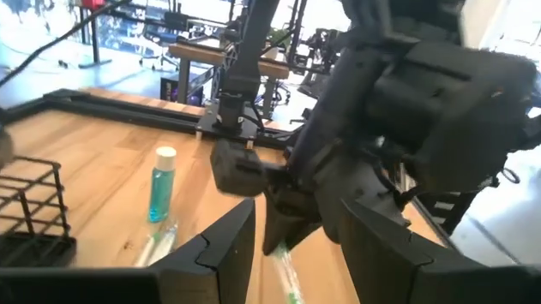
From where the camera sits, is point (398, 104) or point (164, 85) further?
point (164, 85)

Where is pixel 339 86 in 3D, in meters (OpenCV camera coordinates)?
(0.051, -0.048, 0.205)

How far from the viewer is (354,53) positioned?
0.649 feet

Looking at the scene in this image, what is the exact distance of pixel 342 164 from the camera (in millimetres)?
198

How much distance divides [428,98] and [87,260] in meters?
0.320

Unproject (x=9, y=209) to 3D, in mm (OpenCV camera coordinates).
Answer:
(-293, 65, 312)

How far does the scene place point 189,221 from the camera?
1.141 feet

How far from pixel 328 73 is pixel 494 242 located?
1.622m

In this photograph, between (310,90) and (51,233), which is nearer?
(51,233)

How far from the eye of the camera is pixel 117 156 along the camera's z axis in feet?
1.483

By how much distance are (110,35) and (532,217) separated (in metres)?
5.257

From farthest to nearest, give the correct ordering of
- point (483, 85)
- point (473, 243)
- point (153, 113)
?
point (473, 243), point (153, 113), point (483, 85)

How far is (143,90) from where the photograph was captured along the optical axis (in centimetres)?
308.8

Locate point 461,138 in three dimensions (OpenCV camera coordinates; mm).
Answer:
(95, -7, 135)

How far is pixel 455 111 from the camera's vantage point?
5.18 inches

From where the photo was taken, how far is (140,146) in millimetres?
499

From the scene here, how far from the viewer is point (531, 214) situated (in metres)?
2.311

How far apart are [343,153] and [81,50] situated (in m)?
4.901

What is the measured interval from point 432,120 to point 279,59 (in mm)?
1740

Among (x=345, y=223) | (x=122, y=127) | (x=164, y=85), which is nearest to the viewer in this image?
(x=345, y=223)

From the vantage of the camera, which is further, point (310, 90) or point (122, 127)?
point (310, 90)

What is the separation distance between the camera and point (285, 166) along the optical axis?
236mm

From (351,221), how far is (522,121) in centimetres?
12.7
